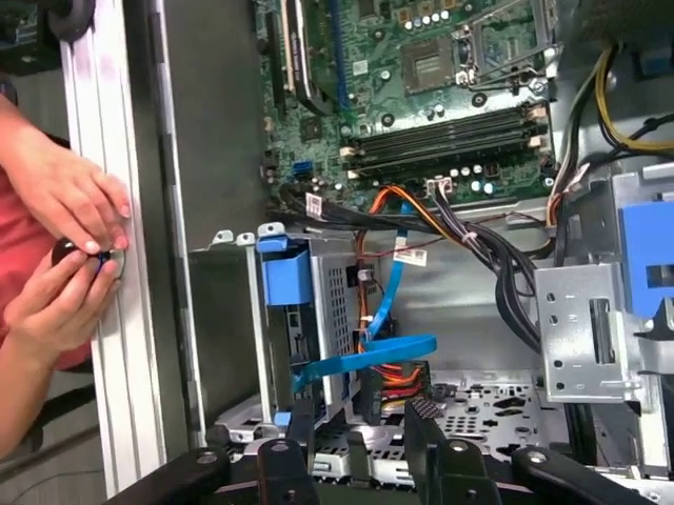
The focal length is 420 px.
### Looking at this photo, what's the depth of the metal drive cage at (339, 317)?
27.4 centimeters

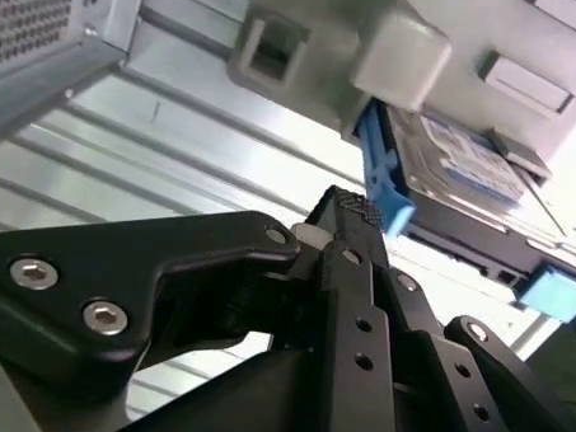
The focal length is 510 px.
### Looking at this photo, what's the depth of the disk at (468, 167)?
24.6 centimeters

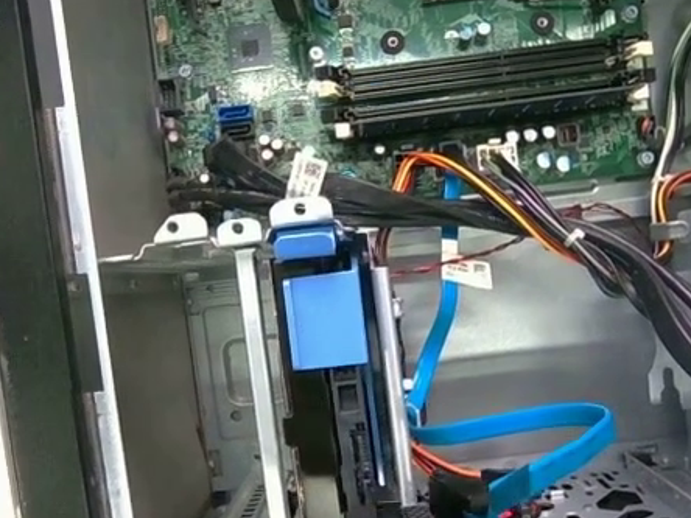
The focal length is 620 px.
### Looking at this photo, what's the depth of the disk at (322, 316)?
17.2 centimeters

